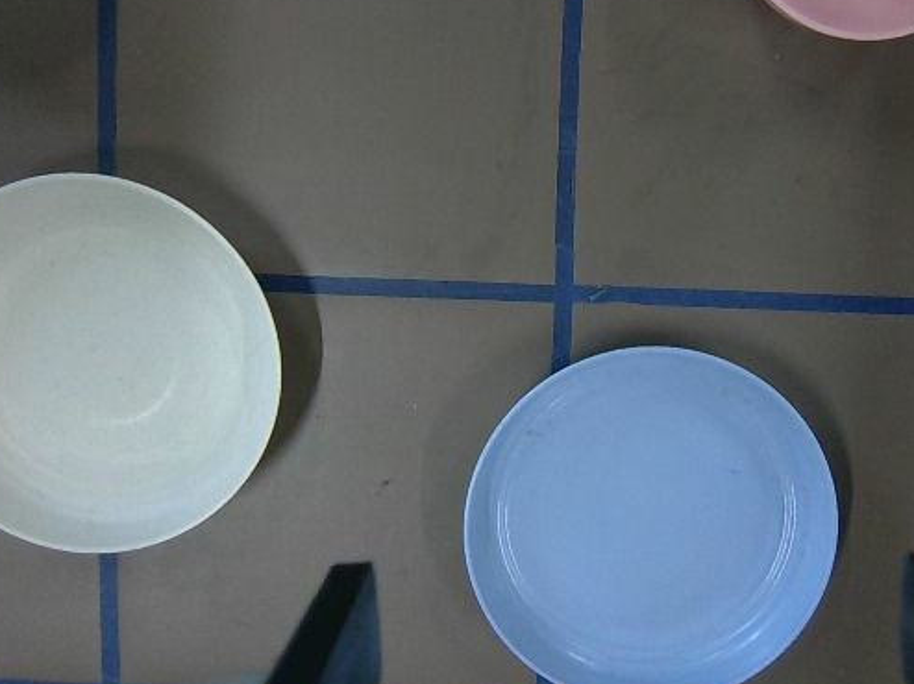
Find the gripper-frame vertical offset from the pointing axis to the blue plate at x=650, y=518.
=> down: 4.4 inches
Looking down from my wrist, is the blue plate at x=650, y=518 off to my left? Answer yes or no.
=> no
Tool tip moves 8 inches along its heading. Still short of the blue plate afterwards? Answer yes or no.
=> yes
